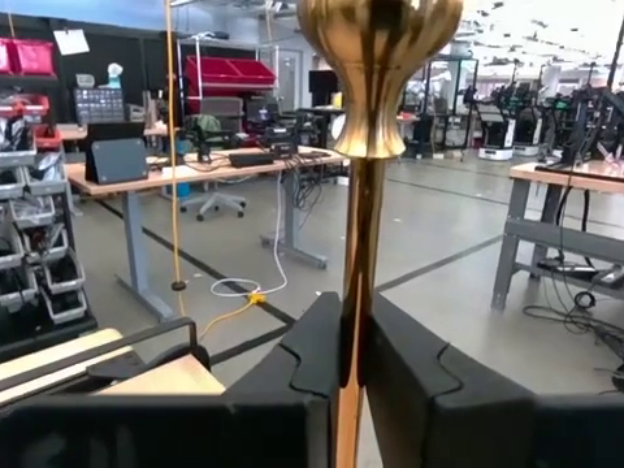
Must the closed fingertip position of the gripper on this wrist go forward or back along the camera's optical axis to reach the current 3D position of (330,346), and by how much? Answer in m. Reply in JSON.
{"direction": "back", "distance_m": 0.036}

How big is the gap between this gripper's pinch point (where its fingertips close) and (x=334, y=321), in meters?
0.024

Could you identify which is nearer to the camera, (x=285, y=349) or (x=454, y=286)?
(x=285, y=349)

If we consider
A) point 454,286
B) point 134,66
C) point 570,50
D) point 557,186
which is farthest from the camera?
point 570,50

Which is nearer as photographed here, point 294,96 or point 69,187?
point 69,187

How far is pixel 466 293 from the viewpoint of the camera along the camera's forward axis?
2701 millimetres

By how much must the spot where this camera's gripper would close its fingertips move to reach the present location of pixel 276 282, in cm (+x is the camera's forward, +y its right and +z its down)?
(261.6, -24.2, 29.7)

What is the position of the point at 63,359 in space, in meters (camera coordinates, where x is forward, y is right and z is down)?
(0.531, -0.321, 0.162)

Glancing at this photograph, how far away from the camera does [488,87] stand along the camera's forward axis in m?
5.639

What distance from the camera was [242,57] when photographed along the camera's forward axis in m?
5.165

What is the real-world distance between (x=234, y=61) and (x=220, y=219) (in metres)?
2.106

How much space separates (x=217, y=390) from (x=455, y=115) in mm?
6249

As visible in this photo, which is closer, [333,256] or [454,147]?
[333,256]

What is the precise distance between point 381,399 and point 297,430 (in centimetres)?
5.3

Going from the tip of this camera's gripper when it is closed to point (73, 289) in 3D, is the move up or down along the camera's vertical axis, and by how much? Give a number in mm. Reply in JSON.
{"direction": "down", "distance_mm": 240}

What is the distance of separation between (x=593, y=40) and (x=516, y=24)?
88.1 cm

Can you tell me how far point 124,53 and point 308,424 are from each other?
16.975ft

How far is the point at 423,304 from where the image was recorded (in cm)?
253.9

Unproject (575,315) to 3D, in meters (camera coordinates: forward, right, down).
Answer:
(2.436, 1.527, 0.472)

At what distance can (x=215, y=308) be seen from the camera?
2.401 metres

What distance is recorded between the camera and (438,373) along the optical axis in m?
0.064

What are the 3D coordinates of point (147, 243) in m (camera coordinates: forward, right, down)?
(3.215, -1.271, 0.075)

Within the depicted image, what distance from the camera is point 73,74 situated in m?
4.126

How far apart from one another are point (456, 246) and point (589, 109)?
144.2cm

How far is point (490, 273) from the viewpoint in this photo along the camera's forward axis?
9.797 ft

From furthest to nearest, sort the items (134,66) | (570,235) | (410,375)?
(134,66) → (570,235) → (410,375)

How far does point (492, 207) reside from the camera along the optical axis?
4592 millimetres
